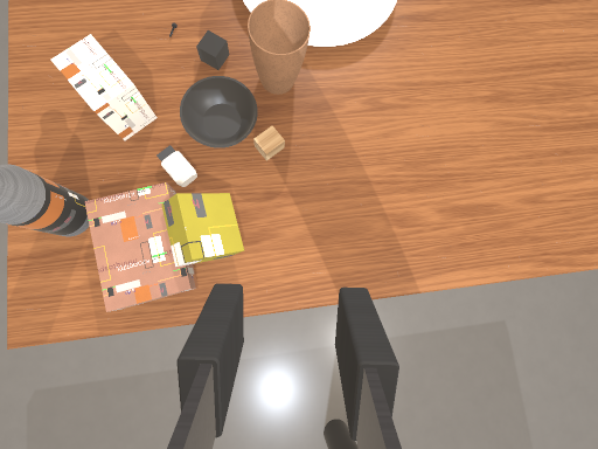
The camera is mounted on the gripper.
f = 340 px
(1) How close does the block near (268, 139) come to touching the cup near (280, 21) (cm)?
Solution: 5.3
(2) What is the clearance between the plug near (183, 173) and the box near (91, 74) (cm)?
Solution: 4.9
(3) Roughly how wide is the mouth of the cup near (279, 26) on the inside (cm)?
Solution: 6.8
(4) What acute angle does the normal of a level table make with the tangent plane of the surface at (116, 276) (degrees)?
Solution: 90
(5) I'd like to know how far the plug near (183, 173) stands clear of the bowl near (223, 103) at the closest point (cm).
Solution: 2.7
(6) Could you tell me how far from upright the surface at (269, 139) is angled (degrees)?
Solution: 90
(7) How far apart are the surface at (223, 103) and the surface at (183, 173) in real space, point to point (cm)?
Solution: 11.6
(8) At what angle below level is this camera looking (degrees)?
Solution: 80
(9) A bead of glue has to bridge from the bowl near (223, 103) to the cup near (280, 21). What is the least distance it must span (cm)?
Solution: 2.3
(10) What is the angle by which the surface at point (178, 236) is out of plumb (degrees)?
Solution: 43
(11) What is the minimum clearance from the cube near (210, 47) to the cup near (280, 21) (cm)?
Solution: 4.7
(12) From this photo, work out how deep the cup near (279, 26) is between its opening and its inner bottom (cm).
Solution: 9.6
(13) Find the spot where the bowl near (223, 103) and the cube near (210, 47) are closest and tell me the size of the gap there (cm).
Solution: 2.9
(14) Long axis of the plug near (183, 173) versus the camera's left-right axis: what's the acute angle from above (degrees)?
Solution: 49
